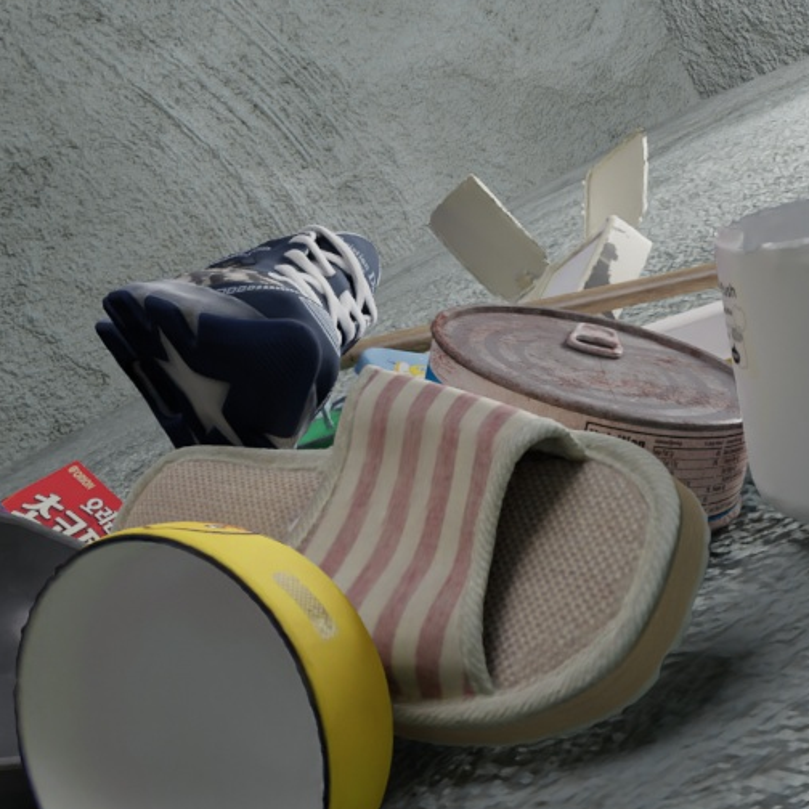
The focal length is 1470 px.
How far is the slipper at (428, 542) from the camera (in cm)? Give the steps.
Edge pixels: (121, 527), (708, 527)
Physical size across the view ≈ 20.0 cm
Apparent size = 708 - 121 = 587 px
Depth = focal length * physical size / apparent size = 1470 * 20.0 / 587 = 50.1 cm
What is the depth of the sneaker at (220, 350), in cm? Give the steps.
Edge pixels: (97, 321), (374, 321)
Physical size across the view ≈ 13.0 cm
Apparent size = 374 - 97 = 277 px
Depth = focal length * physical size / apparent size = 1470 * 13.0 / 277 = 69.0 cm
